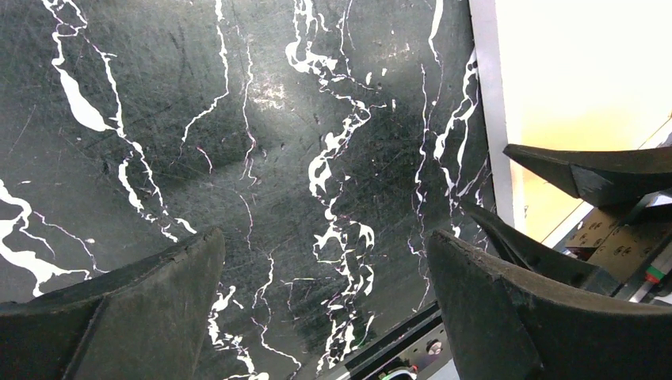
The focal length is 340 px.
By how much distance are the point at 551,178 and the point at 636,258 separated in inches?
3.88

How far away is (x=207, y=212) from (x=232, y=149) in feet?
0.127

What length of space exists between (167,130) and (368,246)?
172 mm

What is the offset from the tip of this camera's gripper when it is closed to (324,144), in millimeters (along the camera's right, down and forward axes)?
(-1, -48, 61)

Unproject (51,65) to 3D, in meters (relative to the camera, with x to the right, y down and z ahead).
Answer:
(-0.107, -0.049, 0.130)

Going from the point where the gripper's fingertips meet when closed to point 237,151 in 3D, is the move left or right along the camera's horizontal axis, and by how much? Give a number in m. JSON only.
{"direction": "left", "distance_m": 0.047}

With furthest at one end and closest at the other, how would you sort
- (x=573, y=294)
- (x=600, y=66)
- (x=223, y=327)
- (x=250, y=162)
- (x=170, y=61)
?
(x=600, y=66), (x=223, y=327), (x=250, y=162), (x=170, y=61), (x=573, y=294)

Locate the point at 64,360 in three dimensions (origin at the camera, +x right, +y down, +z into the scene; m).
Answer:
(-0.048, 0.030, 0.061)

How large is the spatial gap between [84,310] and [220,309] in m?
0.171

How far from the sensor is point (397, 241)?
0.290m

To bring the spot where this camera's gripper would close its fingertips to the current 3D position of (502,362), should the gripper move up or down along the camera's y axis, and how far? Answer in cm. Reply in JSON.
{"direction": "down", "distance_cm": 2.5}

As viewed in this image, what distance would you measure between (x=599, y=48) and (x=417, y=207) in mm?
235

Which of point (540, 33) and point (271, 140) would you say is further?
point (540, 33)

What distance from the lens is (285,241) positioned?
0.747 feet

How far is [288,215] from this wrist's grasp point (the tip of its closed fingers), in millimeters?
75

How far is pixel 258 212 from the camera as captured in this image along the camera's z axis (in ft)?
0.680

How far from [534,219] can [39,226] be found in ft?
1.427

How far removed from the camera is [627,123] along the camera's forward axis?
1.380ft

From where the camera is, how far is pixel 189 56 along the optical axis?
0.153 meters

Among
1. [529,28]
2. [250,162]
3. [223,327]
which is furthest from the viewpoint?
[529,28]

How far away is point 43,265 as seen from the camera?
0.522 feet

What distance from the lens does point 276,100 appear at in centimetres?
18.3

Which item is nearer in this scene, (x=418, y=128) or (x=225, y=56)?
(x=225, y=56)

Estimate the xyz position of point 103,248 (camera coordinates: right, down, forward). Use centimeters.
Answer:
(-11.3, 2.7, 16.9)

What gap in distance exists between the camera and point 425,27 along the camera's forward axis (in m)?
0.210

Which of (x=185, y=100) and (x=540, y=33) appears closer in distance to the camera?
(x=185, y=100)

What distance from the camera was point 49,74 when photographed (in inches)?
5.16
